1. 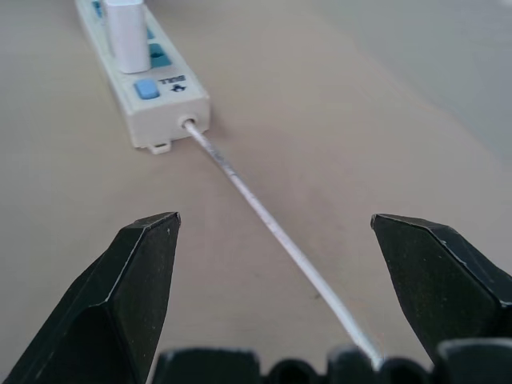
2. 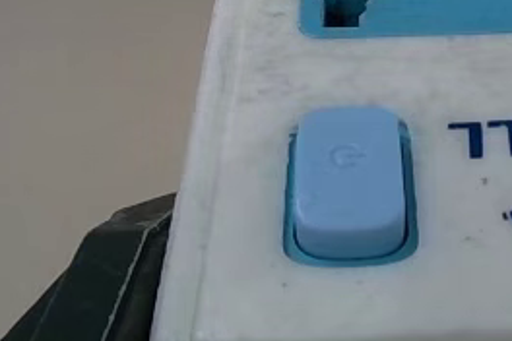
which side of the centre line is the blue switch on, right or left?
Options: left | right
right

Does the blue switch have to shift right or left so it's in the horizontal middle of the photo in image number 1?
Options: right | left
right

